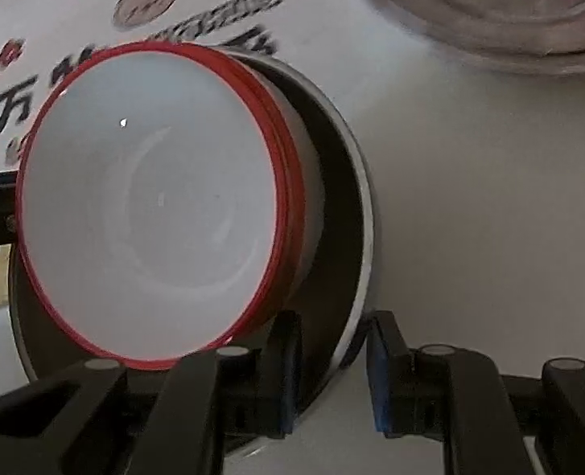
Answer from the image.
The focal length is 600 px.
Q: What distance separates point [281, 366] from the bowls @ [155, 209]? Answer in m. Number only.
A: 0.065
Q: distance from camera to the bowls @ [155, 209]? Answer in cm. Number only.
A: 15.2
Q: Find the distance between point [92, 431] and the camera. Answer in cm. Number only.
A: 7.4
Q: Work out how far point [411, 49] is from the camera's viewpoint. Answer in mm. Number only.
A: 242
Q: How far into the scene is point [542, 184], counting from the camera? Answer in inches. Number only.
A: 8.1
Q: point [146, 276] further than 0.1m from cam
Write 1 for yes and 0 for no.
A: 1
